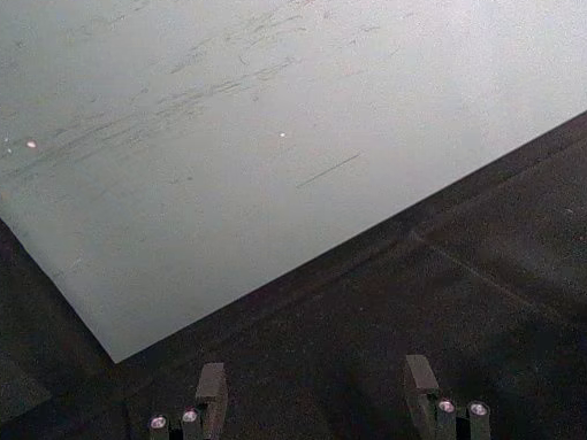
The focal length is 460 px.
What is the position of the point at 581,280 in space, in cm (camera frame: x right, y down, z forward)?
(19.7, 4.2, 30.9)

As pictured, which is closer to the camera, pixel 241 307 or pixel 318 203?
pixel 241 307

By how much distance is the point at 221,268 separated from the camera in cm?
74.9

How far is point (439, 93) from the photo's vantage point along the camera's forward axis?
77.8 centimetres

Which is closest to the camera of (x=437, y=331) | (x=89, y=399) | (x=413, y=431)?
(x=413, y=431)

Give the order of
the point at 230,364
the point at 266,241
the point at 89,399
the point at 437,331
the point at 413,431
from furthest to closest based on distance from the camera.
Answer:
the point at 266,241, the point at 89,399, the point at 230,364, the point at 437,331, the point at 413,431

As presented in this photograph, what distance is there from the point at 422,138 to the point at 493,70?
18.0cm

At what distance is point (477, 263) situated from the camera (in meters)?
0.358

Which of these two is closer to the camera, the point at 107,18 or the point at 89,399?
the point at 89,399

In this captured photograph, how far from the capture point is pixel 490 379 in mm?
275

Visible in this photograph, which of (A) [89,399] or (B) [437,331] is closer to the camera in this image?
(B) [437,331]

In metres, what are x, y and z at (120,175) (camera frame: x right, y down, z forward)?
(-0.247, -0.064, 0.646)

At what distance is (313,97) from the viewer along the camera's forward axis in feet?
2.304

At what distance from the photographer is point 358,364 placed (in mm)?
320

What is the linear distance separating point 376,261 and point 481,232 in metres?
0.092

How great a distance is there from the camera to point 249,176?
0.711 m

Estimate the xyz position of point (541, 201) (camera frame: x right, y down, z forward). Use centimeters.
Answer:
(21.6, -1.6, 39.0)

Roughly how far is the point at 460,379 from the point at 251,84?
0.512m

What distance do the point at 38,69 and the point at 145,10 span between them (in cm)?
15.6

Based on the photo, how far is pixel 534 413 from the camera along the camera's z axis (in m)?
0.250

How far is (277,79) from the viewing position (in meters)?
0.675

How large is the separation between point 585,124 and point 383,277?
0.940 feet

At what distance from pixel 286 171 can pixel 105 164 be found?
270 mm
